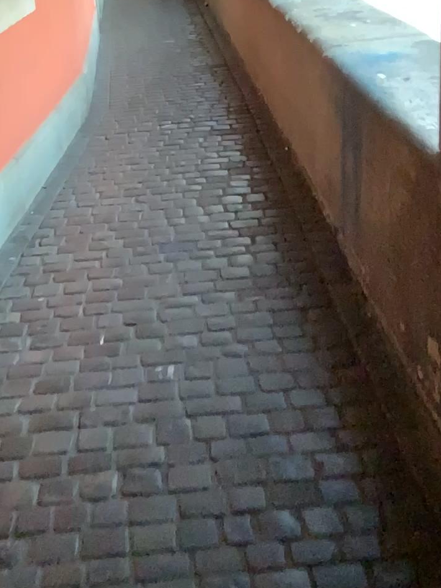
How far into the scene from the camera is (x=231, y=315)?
3035mm

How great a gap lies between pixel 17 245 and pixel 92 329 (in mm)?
823

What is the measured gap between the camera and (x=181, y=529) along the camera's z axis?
83.6 inches

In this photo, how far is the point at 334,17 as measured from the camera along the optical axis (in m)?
4.10

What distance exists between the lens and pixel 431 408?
94.8 inches

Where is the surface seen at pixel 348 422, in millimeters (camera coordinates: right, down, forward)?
(304, 304, 2452)

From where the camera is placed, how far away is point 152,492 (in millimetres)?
2246

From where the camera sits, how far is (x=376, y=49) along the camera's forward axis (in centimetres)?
326

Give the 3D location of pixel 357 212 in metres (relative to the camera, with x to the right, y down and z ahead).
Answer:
(0.42, -0.25, 3.08)

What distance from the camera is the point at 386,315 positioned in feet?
9.23

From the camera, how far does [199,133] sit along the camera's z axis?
4808mm

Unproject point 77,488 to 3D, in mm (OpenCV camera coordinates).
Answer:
(-323, 437, 2279)

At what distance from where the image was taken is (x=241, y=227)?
3.69 m
